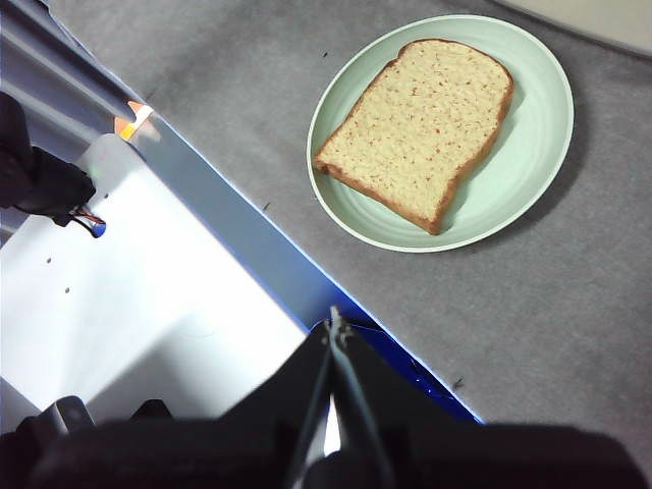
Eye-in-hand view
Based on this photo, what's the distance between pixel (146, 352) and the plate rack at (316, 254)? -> This image doesn't seem to have a plate rack in it.
